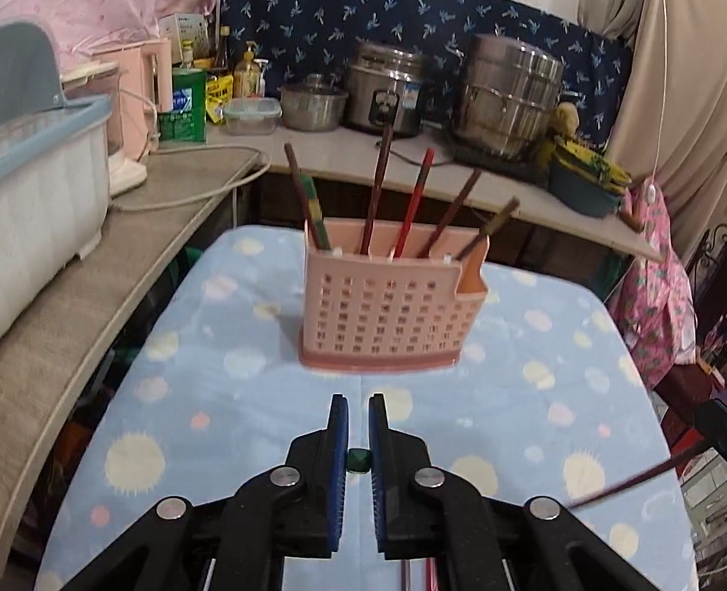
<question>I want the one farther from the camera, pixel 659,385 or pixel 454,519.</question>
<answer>pixel 659,385</answer>
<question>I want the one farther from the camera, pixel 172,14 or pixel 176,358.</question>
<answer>pixel 172,14</answer>
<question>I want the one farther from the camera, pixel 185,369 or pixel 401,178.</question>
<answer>pixel 401,178</answer>
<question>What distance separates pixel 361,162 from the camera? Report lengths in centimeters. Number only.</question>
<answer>78.9</answer>
